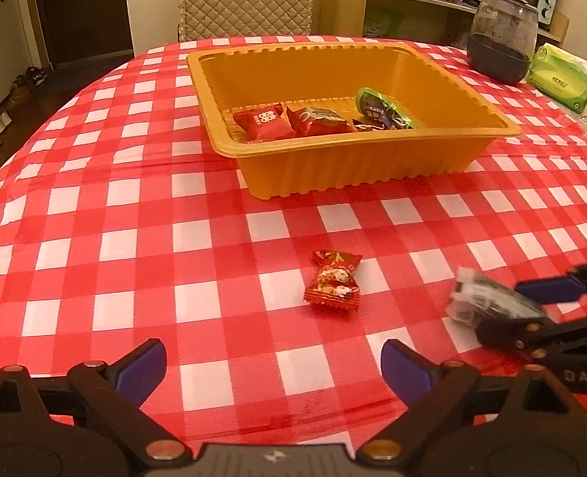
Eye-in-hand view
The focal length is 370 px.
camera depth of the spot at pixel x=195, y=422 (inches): 6.8
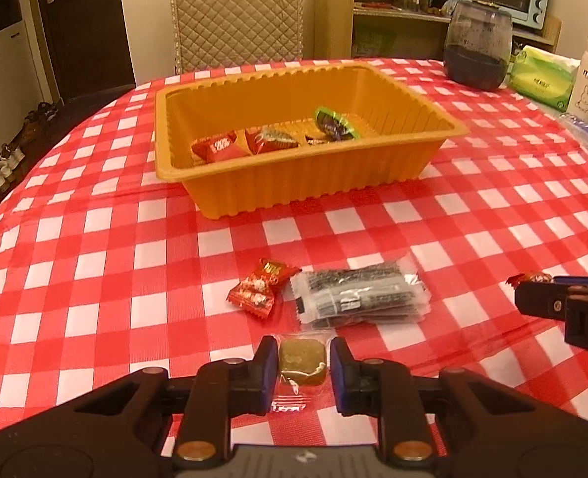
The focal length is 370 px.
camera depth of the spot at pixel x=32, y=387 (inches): 7.7
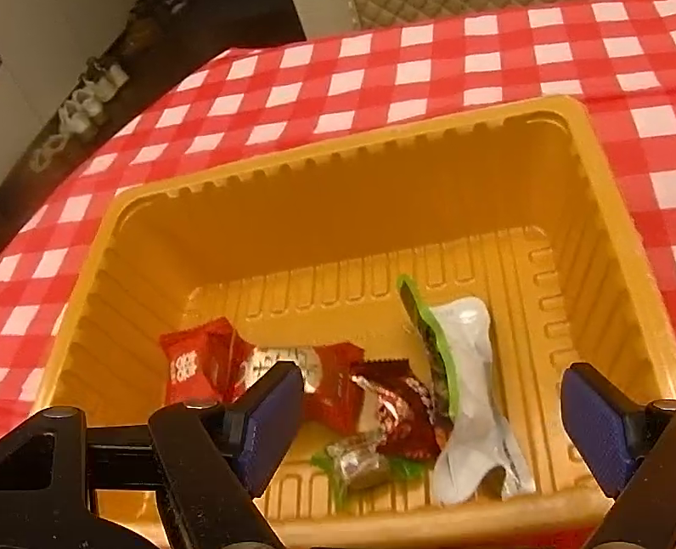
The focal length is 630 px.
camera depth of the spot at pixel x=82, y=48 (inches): 94.2
